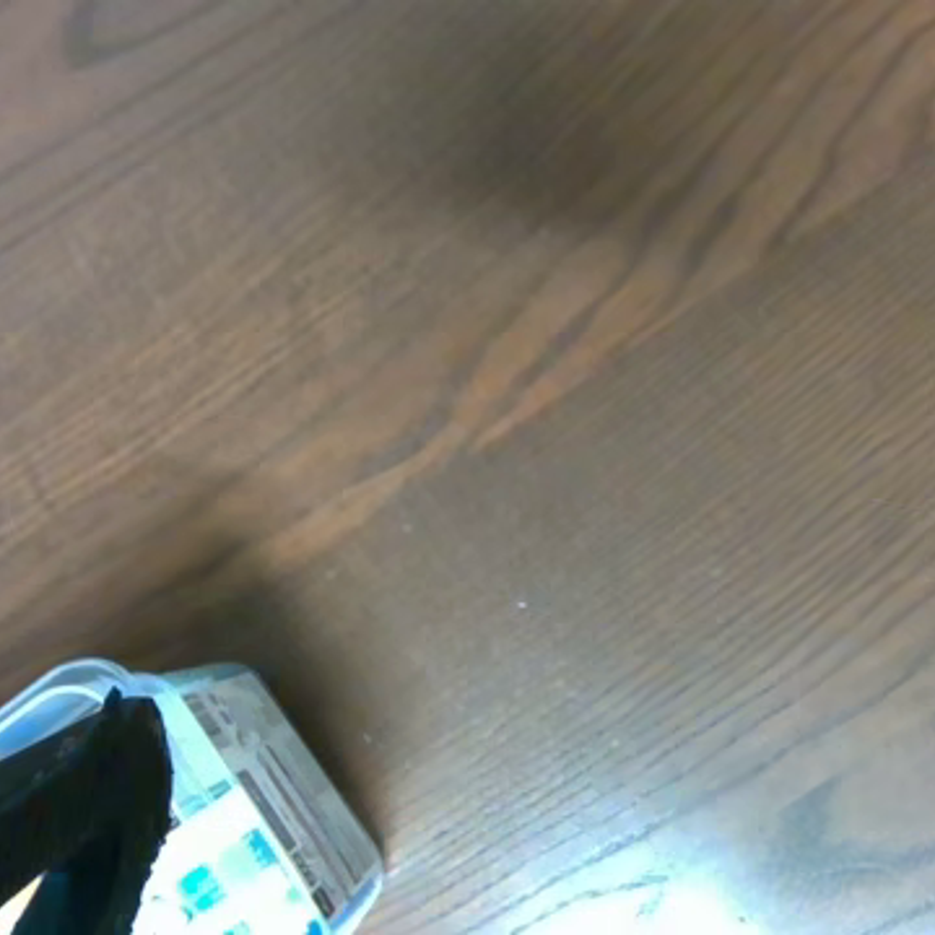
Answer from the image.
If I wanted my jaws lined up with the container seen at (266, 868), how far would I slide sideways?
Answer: 11 centimetres left.
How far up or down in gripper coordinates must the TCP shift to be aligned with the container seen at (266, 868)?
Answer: 16 centimetres down.
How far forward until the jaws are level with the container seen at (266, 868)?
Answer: 12 centimetres.
